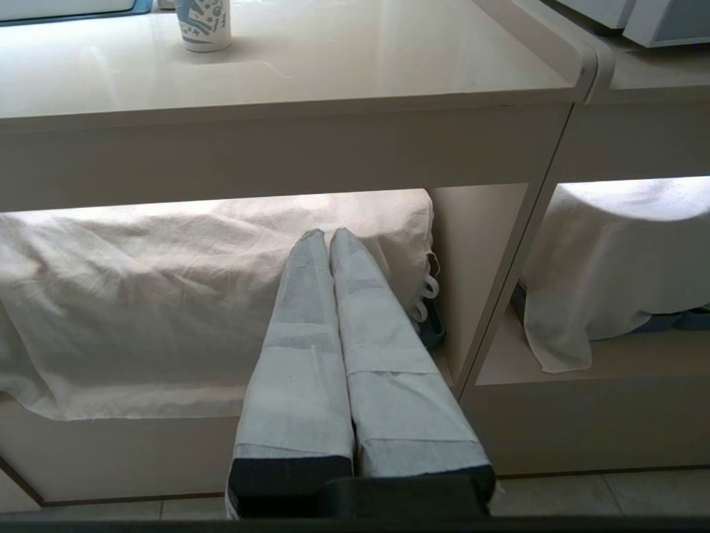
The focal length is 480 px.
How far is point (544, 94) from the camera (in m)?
0.43
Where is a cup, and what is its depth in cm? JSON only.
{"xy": [215, 35], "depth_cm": 51.4}
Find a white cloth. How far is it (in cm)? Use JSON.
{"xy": [646, 249], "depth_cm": 71.3}
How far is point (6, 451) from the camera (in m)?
0.86
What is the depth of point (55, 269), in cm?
74.4
